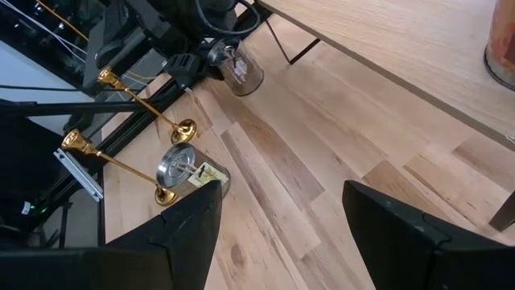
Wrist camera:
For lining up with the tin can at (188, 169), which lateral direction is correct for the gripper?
left
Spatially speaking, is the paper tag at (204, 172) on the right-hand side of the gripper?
no
